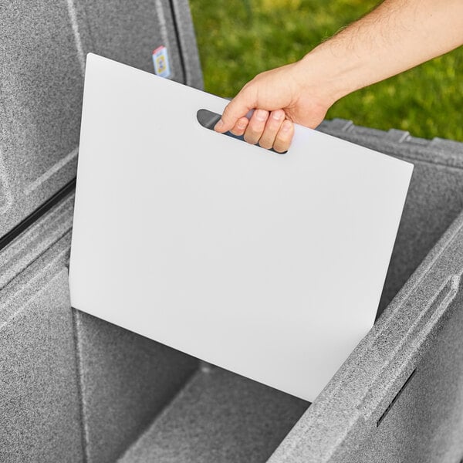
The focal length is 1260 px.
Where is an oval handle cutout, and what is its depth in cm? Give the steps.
Pixel: (214, 118)
Edge pixels: (196, 113), (285, 153)
Span in the image = √((285 - 196)² + (153 - 113)²) = 98 px
Actual span ≈ 12.2 cm
Distance from the camera = focal length × actual span / span in the image = 1260 × 12.2 / 98 = 156.9 cm
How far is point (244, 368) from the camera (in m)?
1.288
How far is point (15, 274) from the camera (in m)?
1.261
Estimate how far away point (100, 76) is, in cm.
120.8
